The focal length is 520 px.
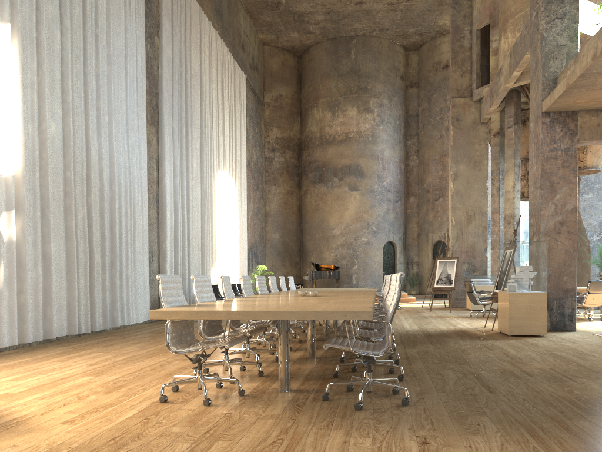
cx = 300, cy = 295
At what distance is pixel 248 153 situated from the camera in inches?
814

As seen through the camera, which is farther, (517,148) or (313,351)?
(517,148)

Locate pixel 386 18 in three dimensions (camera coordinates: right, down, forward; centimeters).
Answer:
(350, -1134, 2115)

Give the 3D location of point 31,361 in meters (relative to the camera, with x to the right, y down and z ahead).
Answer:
(-3.27, 0.80, 6.26)

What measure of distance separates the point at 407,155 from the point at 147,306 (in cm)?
1704

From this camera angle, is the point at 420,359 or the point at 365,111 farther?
the point at 365,111

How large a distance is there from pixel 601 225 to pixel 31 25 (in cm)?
1479

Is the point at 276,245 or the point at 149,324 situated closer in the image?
the point at 149,324

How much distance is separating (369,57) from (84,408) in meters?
22.4

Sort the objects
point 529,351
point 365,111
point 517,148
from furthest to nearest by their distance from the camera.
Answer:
point 365,111, point 517,148, point 529,351

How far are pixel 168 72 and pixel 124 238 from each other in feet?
15.6

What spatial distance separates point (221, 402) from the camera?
4.12m

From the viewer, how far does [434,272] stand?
584 inches

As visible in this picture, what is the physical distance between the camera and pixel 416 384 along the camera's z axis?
474cm

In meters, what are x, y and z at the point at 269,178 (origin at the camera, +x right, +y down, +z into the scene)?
(-1.45, -5.39, 23.76)

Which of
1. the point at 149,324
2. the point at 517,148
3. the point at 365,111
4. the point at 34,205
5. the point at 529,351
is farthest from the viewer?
the point at 365,111

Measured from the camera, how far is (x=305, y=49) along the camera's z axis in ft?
78.5

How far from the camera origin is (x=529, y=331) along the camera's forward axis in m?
8.35

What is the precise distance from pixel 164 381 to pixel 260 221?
18276 millimetres

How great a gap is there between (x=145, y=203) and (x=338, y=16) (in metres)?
14.4

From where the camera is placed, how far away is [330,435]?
323 centimetres

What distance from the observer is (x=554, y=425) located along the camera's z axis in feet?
11.2

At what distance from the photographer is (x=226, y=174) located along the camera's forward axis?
16887 mm
